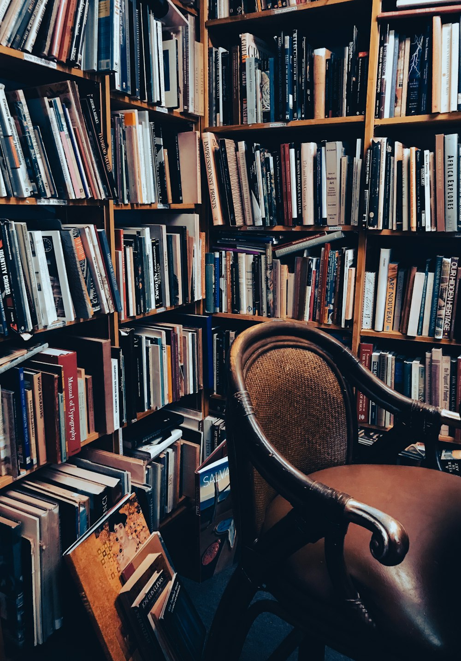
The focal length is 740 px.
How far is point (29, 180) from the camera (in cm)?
158.2
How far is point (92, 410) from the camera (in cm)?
179.6
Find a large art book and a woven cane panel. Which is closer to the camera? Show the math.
Large art book: at (215, 513), depth ~ 195.5 cm
Woven cane panel: at (298, 413), depth ~ 149.0 cm
Compare the depths: 149.0 < 195.5
Closer: woven cane panel
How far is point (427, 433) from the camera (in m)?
1.48
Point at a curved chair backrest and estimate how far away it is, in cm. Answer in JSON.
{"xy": [284, 412], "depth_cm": 146.7}
